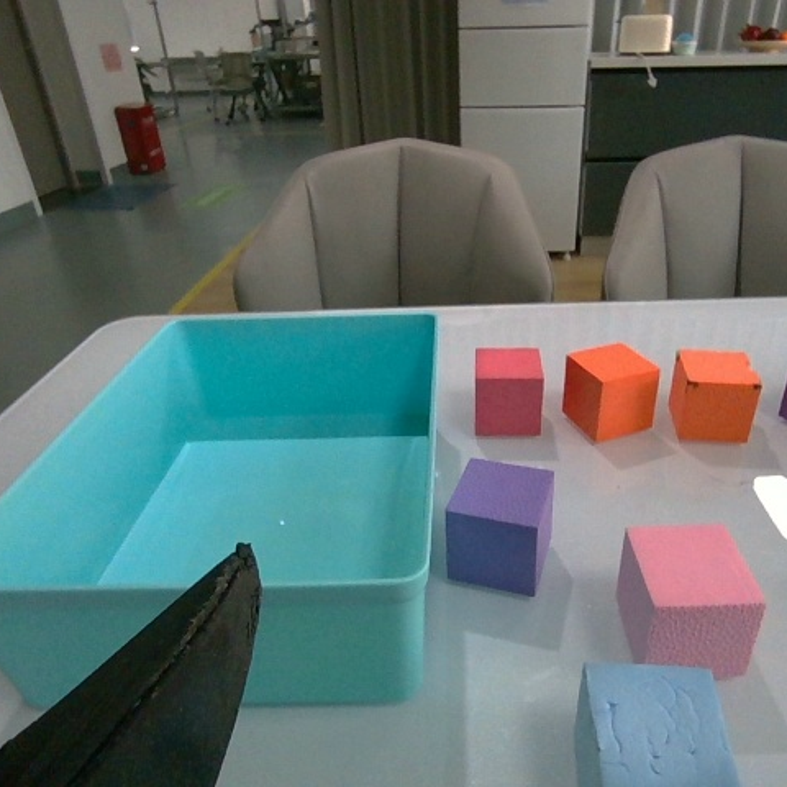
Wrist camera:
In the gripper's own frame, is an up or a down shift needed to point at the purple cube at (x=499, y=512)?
down
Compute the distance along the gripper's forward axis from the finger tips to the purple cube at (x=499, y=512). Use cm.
about 23.4 centimeters
